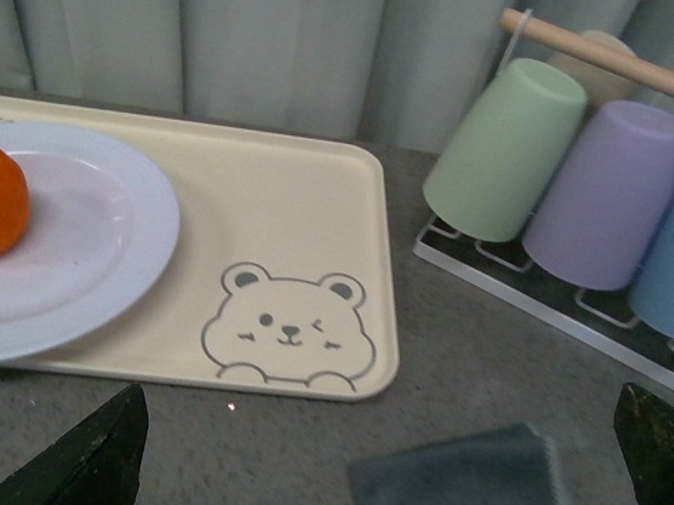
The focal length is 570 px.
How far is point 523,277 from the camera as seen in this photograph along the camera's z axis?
451 mm

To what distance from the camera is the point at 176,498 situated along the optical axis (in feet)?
0.954

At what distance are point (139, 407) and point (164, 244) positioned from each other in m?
0.298

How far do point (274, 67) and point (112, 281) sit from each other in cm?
25.5

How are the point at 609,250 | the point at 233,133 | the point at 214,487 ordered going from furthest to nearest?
1. the point at 233,133
2. the point at 609,250
3. the point at 214,487

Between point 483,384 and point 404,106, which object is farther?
point 404,106

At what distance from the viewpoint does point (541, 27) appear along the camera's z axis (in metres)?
0.375

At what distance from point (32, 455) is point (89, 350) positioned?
0.228 feet

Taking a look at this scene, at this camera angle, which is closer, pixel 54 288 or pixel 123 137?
pixel 54 288

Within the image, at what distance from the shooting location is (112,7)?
0.476m

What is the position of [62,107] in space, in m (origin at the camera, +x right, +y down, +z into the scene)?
(-0.253, -0.133, 0.519)

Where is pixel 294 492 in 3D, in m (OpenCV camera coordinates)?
(-0.023, 0.131, 0.303)

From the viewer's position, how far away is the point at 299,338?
377mm

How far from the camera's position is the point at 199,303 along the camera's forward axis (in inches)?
15.18

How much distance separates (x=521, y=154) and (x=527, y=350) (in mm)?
141

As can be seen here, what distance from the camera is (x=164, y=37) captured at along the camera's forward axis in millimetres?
497

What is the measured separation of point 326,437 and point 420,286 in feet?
0.500

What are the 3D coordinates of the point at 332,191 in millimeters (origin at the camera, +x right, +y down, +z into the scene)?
(-5, -53, 499)

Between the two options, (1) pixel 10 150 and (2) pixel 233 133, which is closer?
(1) pixel 10 150

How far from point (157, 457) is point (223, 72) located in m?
0.353

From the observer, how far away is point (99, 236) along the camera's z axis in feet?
1.351

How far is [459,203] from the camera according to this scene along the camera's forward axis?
39.8 centimetres

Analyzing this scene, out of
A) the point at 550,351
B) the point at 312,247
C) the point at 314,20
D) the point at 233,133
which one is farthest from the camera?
the point at 233,133
